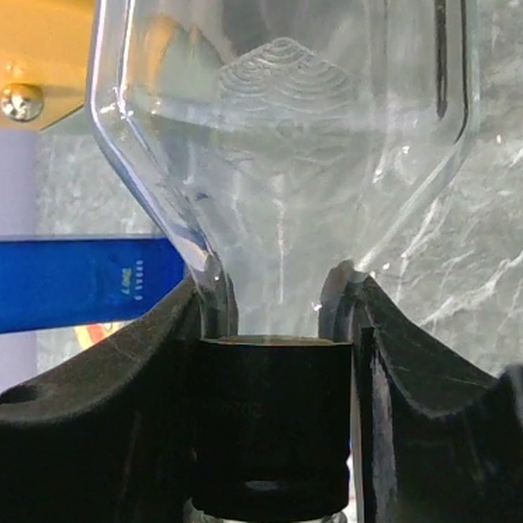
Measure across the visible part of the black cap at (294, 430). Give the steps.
Real span ~ 2.7 cm
Opposite edges: (196, 430), (349, 430)
Span in the image = 349 - 196 = 153 px
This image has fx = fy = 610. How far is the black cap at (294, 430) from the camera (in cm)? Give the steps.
Distance = focal length * real span / span in the image = 610 * 2.7 / 153 = 10.8 cm
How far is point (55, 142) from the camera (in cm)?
70.2
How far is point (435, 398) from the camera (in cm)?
7.0
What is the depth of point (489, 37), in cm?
26.5
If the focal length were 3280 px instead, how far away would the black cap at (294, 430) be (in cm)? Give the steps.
Distance = focal length * real span / span in the image = 3280 * 2.7 / 153 = 57.9 cm
